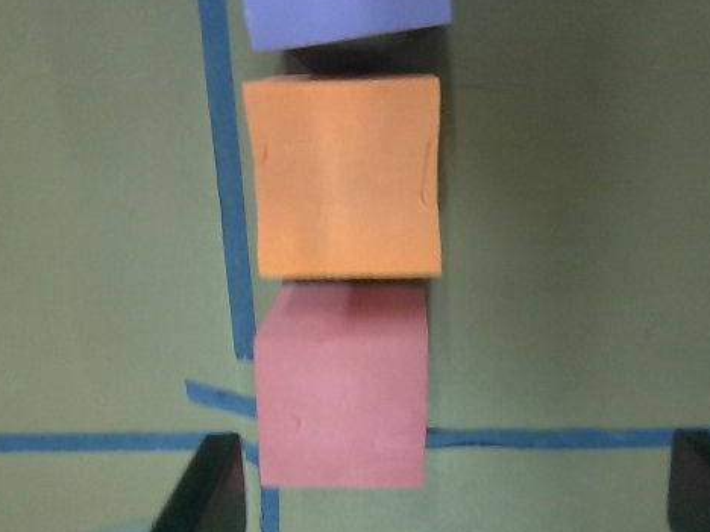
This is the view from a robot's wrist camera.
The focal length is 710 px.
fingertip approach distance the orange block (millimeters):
70
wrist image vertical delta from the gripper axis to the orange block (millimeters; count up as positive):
63
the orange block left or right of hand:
left
